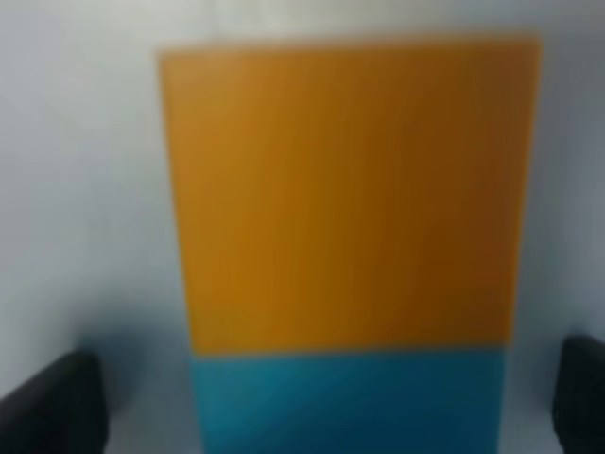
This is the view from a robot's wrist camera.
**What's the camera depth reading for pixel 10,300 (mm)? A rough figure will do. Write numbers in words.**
one hundred fifteen millimetres

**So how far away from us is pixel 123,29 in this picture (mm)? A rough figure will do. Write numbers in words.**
ninety-seven millimetres

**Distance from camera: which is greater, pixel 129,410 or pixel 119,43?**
pixel 129,410

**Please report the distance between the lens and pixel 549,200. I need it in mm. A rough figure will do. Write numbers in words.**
one hundred twelve millimetres

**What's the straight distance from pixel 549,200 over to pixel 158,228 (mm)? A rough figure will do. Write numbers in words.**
seventy-five millimetres

